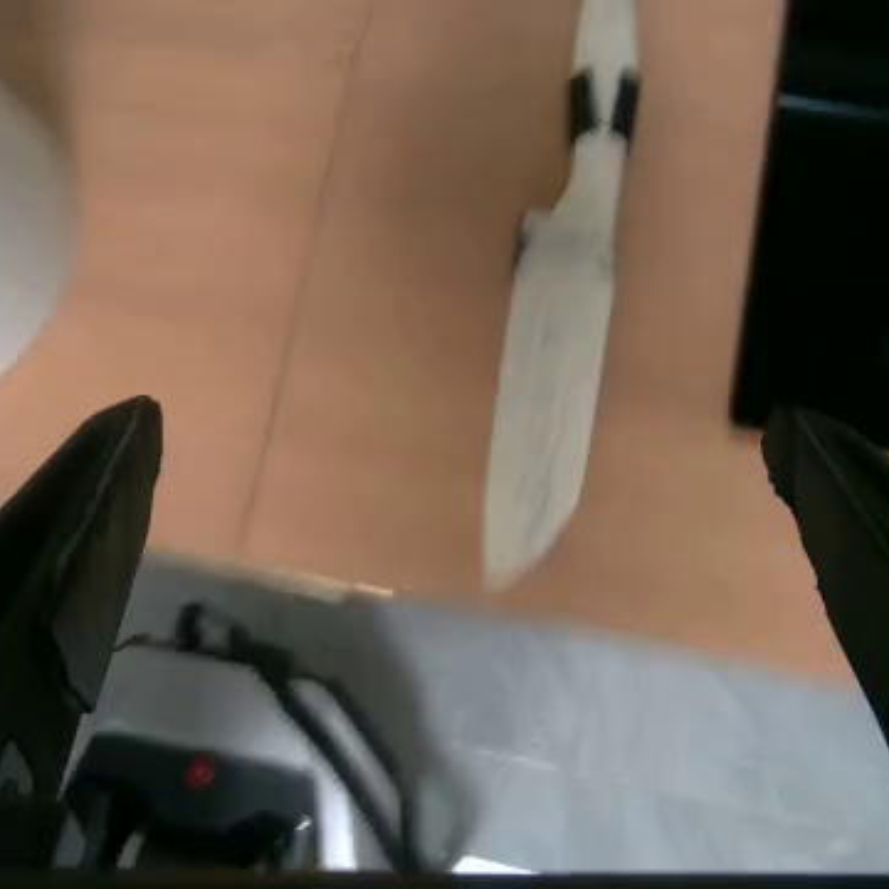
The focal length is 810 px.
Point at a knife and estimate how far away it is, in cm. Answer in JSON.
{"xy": [559, 369], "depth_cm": 35.0}
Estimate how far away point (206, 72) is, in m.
0.416
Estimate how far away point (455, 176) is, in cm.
38.9
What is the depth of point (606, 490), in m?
0.349
